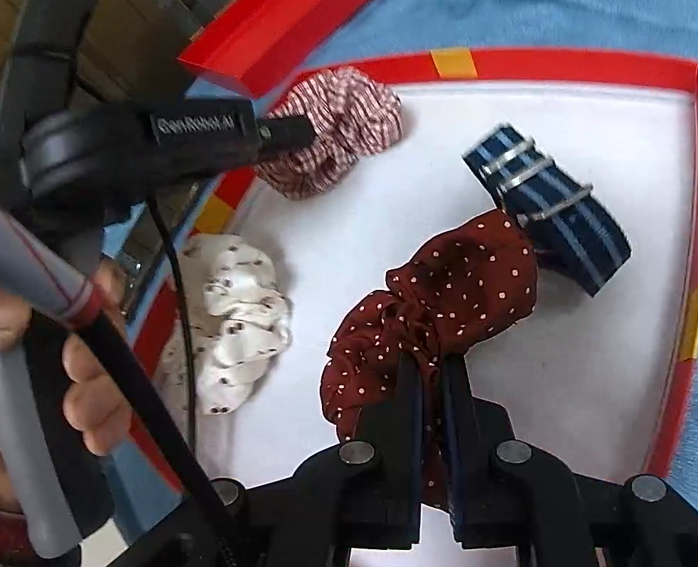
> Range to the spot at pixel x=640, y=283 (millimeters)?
136 mm
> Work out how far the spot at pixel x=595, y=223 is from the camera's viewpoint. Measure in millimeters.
125 mm
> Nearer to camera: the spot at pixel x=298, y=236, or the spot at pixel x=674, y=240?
the spot at pixel x=674, y=240
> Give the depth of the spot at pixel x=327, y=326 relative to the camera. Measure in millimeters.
203 mm
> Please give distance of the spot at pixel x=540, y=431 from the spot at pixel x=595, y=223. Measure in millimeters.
75 mm
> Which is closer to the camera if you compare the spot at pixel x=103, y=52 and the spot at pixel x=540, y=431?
the spot at pixel x=540, y=431
